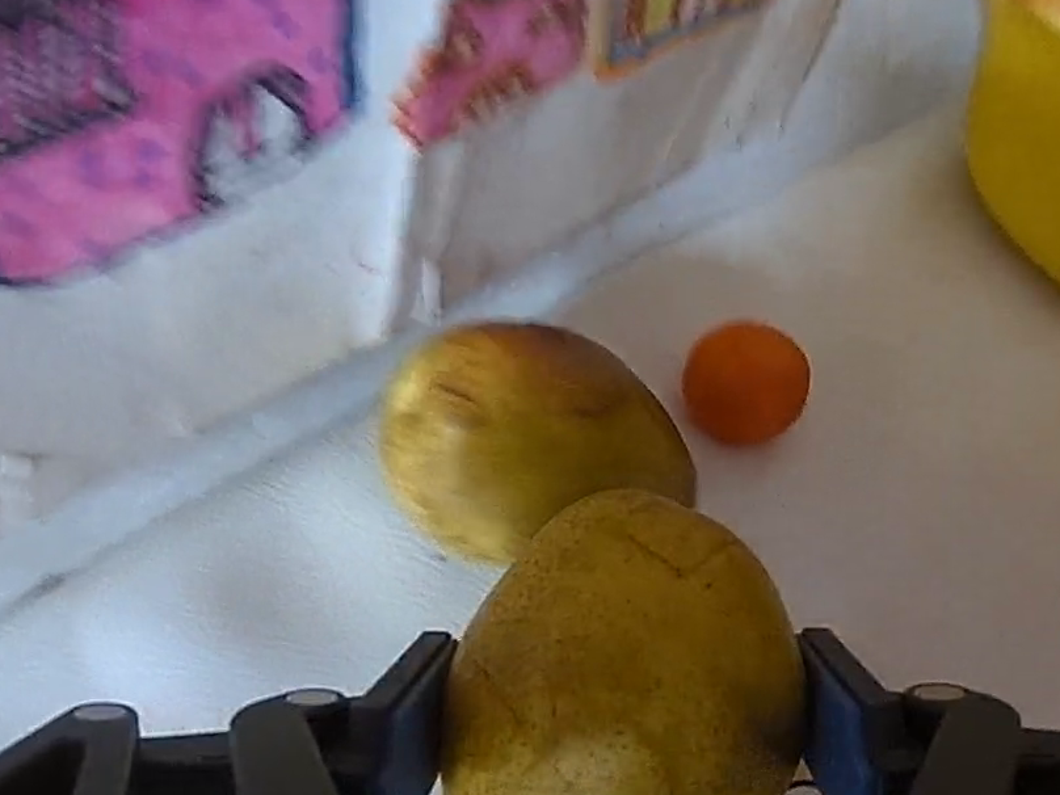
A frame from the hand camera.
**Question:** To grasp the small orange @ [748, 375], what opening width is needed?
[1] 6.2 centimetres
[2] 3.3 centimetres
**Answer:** [2]

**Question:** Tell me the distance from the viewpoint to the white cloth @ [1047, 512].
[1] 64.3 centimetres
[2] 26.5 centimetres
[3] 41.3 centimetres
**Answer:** [2]

